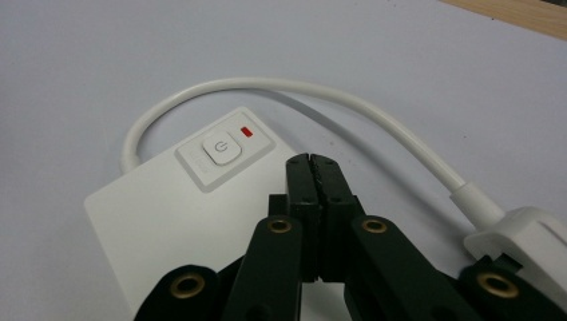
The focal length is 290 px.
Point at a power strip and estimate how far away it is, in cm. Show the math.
Pixel: (175, 214)
Edges: (108, 259), (291, 151)
Apparent size = √((291 - 108)² + (259 - 151)²) = 212 px
Actual size ≈ 8.2 cm
Distance = focal length × actual size / apparent size = 290 × 8.2 / 212 = 11.2 cm
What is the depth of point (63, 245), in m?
0.135
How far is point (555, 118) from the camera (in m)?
0.165
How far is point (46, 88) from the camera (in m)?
0.197
